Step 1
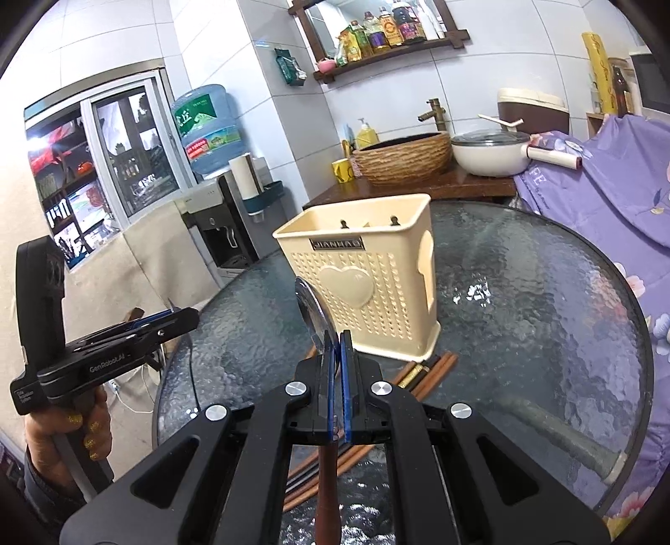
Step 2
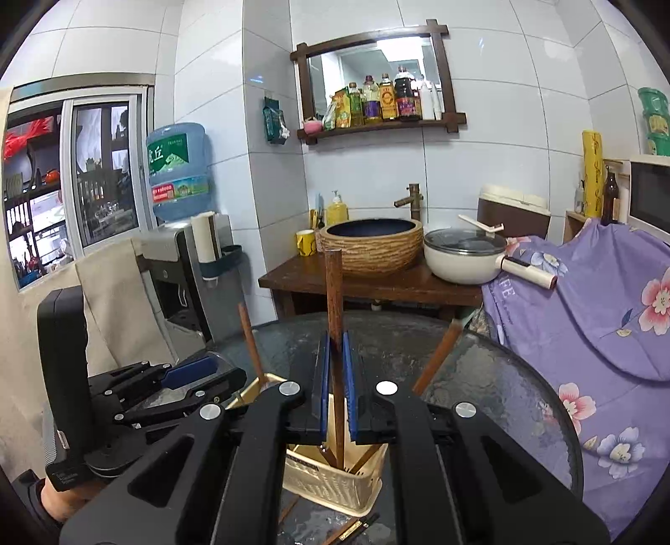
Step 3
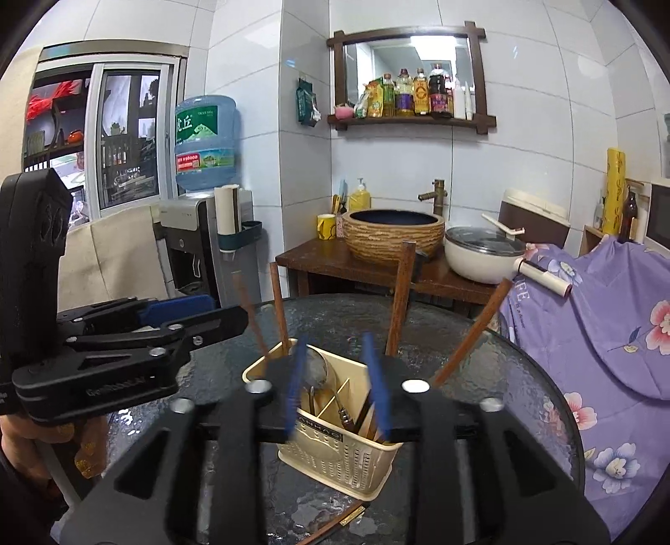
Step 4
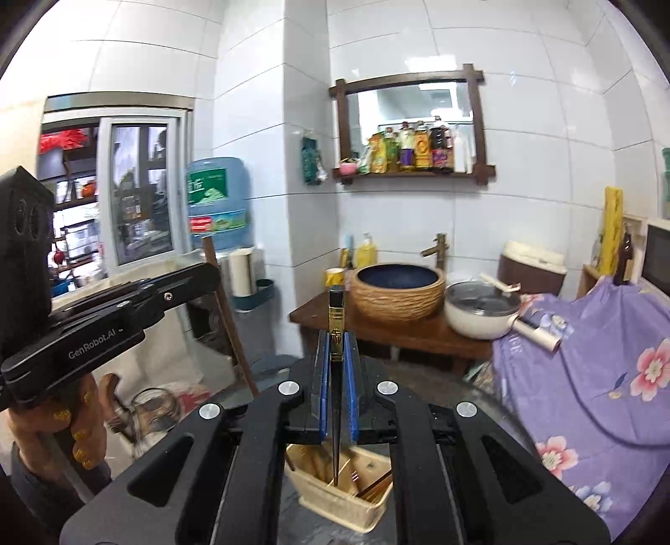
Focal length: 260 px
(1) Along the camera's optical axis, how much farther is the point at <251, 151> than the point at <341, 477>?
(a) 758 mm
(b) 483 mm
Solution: (a)
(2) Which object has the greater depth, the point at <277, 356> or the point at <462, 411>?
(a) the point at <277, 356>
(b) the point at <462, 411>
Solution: (a)
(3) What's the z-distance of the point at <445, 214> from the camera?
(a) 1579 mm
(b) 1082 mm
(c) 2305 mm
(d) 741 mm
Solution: (b)
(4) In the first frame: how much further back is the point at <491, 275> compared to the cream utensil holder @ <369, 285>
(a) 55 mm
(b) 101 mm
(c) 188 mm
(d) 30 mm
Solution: (b)
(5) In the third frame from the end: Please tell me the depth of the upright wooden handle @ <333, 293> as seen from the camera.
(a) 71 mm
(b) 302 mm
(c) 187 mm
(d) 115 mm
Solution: (d)
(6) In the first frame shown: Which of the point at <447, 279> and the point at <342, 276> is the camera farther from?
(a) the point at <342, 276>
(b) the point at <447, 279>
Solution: (b)
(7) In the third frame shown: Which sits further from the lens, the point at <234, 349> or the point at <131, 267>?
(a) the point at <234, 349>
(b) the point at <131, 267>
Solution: (b)
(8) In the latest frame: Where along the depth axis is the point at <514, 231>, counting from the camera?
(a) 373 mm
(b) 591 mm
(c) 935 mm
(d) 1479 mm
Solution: (c)
